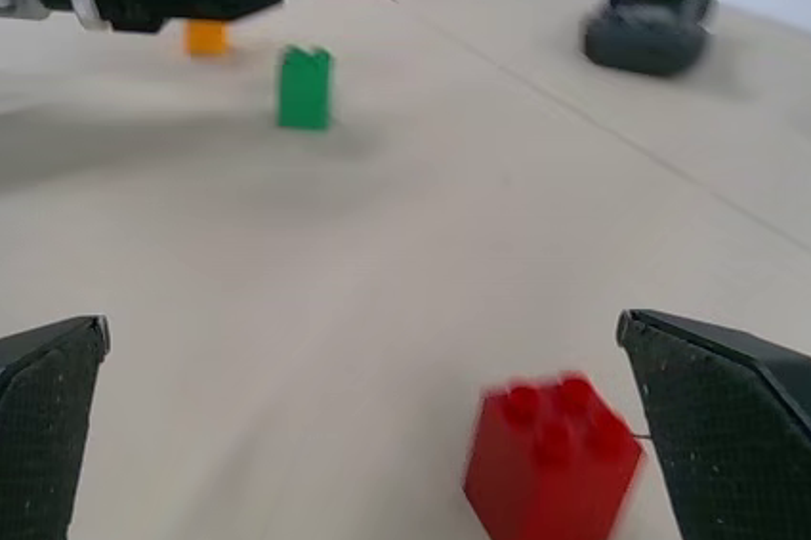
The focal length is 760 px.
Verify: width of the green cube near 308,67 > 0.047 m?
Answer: No.
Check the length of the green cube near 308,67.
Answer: 0.045 m.
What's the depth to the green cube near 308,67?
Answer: 0.433 m.
